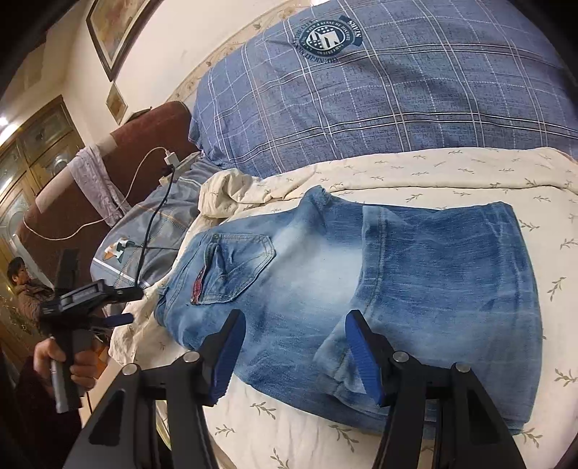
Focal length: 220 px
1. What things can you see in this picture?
Denim clothing, a patterned sheet, blue checked fabric, black grippers, a hand, cables, a framed picture and a wooden cabinet.
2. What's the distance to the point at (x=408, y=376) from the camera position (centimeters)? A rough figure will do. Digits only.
6
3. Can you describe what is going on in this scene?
Blue denim clothing is laid out on a cream sheet with a small leafy print, with a blue checked fabric item behind it. Dark gripper fingers reach in from the bottom edge. On the left, a hand holds another black gripper-like device near the clothing.
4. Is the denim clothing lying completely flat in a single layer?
No, part of it is folded over on the right side.
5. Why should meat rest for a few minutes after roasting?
Resting helps the meat hold on to more of its juices when it is sliced.
